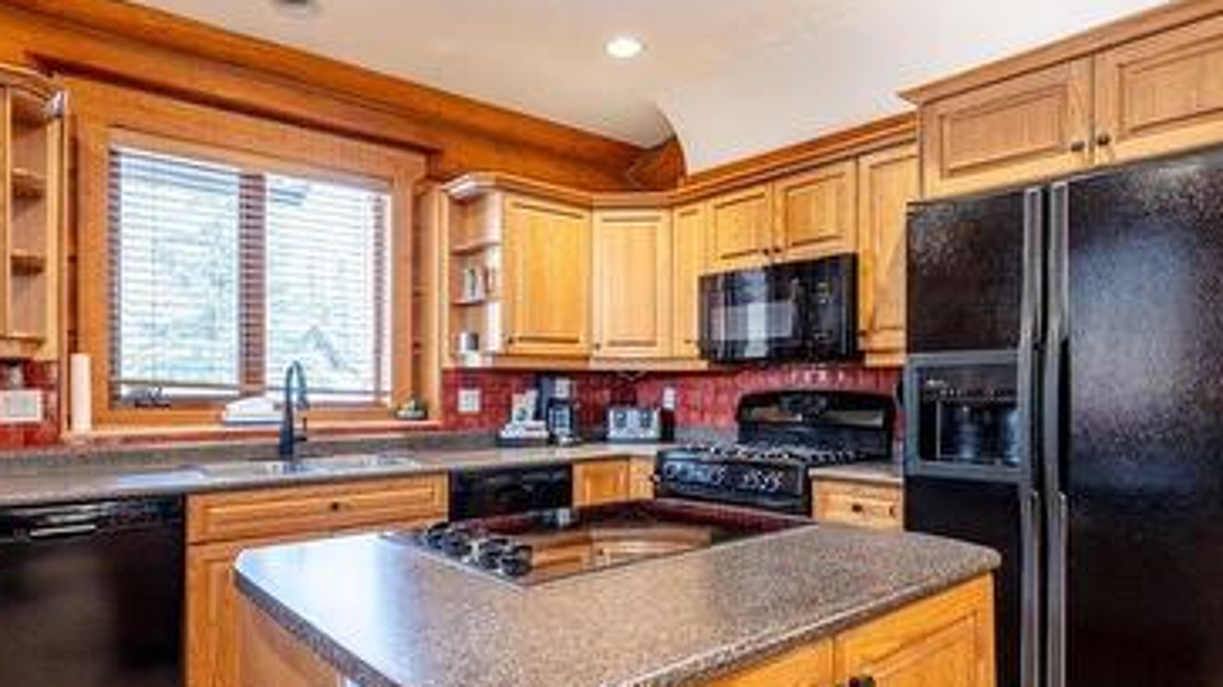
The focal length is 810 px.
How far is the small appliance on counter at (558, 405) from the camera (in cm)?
434.0
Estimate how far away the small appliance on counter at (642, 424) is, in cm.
441.4
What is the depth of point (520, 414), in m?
4.203
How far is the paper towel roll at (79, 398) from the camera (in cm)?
301.0
